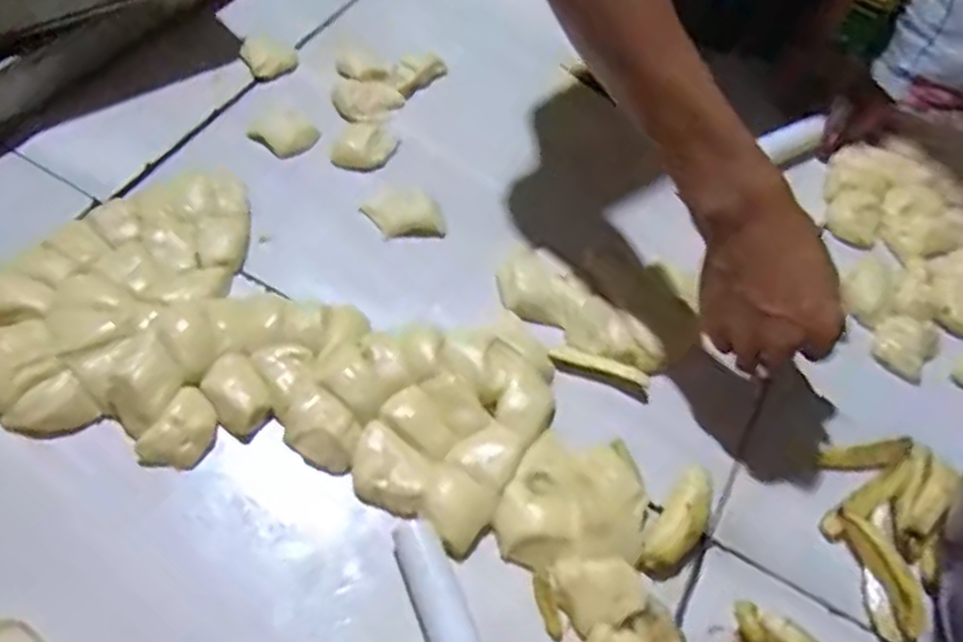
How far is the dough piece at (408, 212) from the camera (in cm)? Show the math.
Edges: (359, 210), (441, 209)
Physical size ≈ 6.5 cm
Size in pixels = √((441 - 359)² + (210 - 209)²) = 82 px
Focal length ≈ 750 px
Distance from the camera = focal length × physical size / size in pixels = 750 × 6.5 / 82 = 59.5 cm
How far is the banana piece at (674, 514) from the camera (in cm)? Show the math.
Edges: (710, 475), (643, 571)
Physical size ≈ 7.1 cm
Size in pixels = √((710 - 643)² + (571 - 475)²) = 117 px
Distance from the camera = focal length × physical size / size in pixels = 750 × 7.1 / 117 = 45.5 cm
